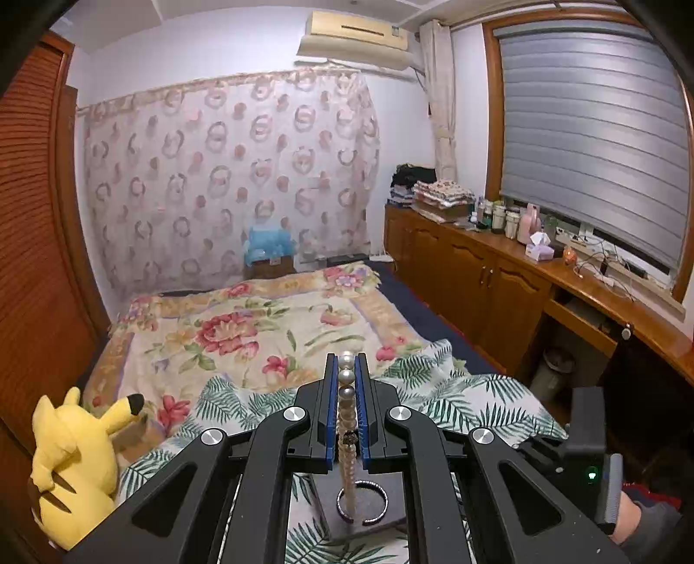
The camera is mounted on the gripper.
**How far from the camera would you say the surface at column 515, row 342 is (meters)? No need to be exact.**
About 1.21m

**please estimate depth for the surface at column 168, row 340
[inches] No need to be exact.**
About 36in

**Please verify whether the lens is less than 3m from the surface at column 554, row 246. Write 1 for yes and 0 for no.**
1

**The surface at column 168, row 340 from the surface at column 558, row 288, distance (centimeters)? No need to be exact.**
About 173cm

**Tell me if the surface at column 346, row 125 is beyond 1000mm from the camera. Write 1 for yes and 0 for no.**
1

